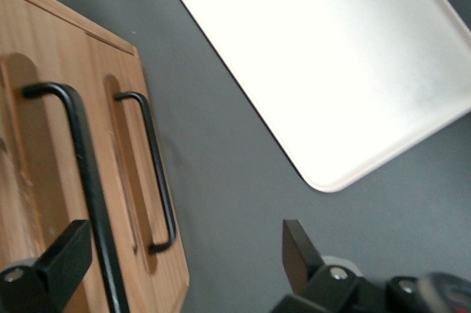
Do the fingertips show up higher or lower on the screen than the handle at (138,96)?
The fingertips are lower in the shot.
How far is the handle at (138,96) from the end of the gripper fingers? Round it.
Measured at the fingertips, my distance to the handle at (138,96) is 0.21 meters.
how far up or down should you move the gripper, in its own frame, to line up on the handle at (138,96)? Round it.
The TCP, moving up or down in the gripper's own frame to center on the handle at (138,96), needs to go 0.05 meters up.
